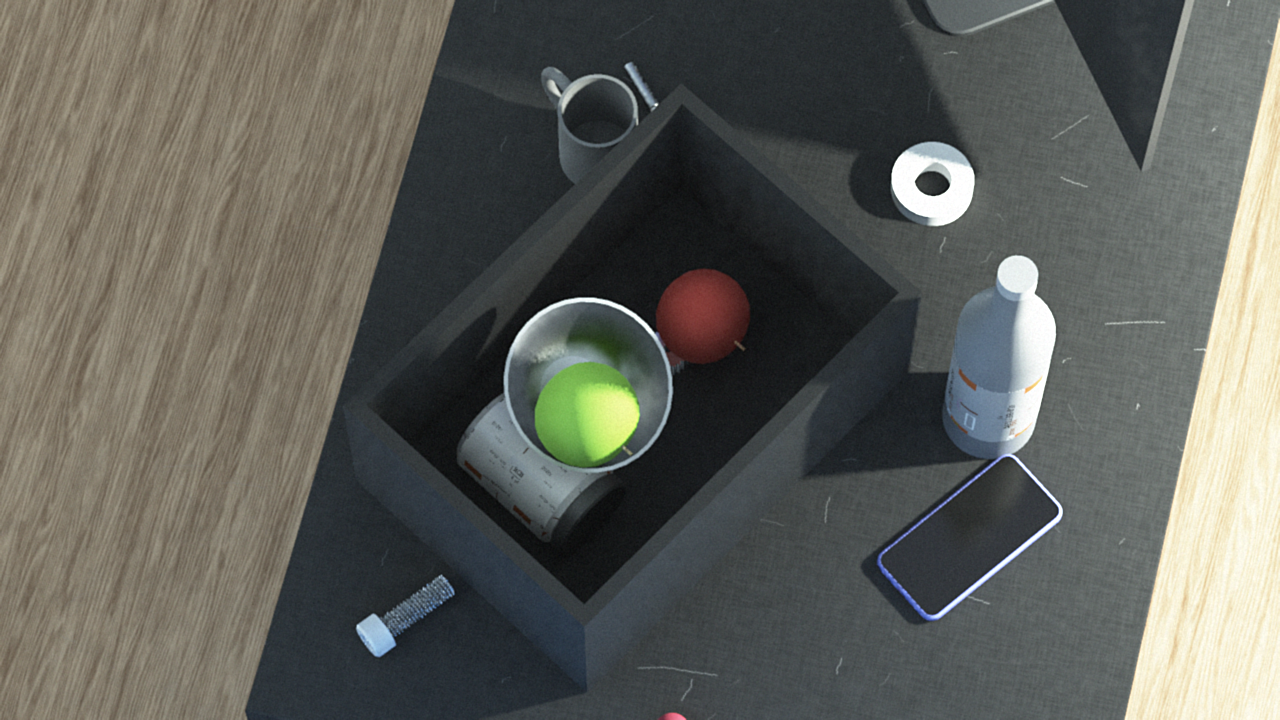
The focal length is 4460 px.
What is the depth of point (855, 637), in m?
3.560
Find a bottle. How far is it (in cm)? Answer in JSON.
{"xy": [999, 364], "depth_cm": 343.3}
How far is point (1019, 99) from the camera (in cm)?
373.1
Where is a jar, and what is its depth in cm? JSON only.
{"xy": [537, 482], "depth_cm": 352.3}
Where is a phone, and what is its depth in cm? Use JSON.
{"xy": [969, 537], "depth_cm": 358.2}
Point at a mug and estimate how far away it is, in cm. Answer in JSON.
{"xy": [589, 118], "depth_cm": 371.3}
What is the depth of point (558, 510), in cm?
351.9
